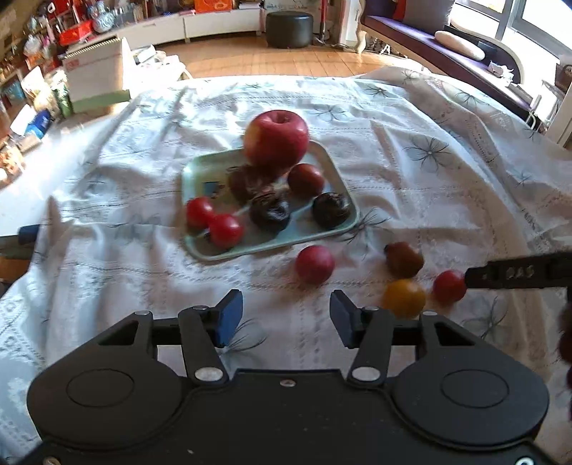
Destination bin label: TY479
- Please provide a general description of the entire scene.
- A black gripper with blue tips reaches over a surface covered with a pale, patterned cloth. Round red, dark and orange fruit-like items lie on the cloth and in a pale green tray, and another dark mechanical part is visible at the right edge. A room with a wooden floor, a cushioned bench and windows can be seen in the background.
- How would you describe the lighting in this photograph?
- The scene is brightly lit, with daylight coming through the windows at the upper right.
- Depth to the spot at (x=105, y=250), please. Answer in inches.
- Close to 9.7 in.
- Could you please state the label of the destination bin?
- The destination bin label is TY479.
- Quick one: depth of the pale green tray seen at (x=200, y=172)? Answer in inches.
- Close to 12.2 in.
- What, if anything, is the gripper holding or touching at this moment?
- The gripper does not appear to be holding anything, as the space between its blue-tipped jaws is open.
